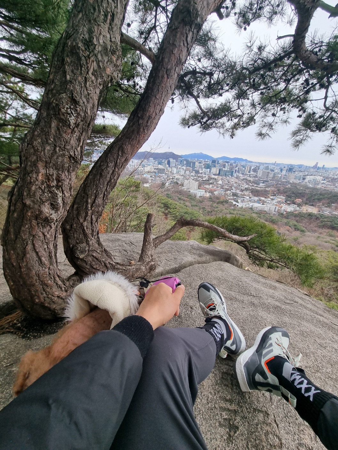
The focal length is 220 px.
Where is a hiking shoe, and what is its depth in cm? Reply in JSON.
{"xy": [219, 309], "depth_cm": 83.3}
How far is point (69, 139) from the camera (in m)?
0.607
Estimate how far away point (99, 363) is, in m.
0.383
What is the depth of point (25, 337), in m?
0.681
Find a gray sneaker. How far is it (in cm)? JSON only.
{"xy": [261, 360], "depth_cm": 65.7}
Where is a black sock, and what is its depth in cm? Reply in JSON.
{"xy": [218, 330], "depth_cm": 67.7}
